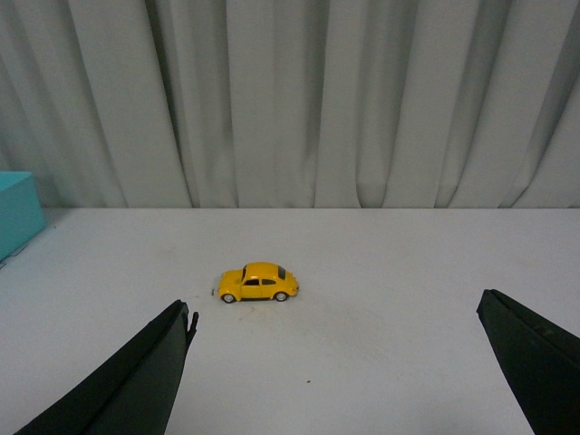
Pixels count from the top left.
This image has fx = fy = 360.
[request] What is the distance between the camera and the yellow beetle toy at <258, 284>? A rough figure will do.
[reply] It's roughly 45 centimetres from the lens.
[request] Find the distance between the spot at <439, 291> and the camera. A rough figure will do.
[reply] I'd say 49 centimetres.
[request] How far do you reckon the yellow beetle toy at <258, 284> is from the spot at <211, 111>? A rough figure will do.
[reply] 30 centimetres or so.
[request] which is deeper the spot at <336, 371> or the spot at <153, 27>
[reply] It's the spot at <153, 27>.
[request] Along the camera's optical axis, how much farther is the spot at <381, 52> than the spot at <259, 287>? A rough figure will do.
[reply] The gap is 8 centimetres.
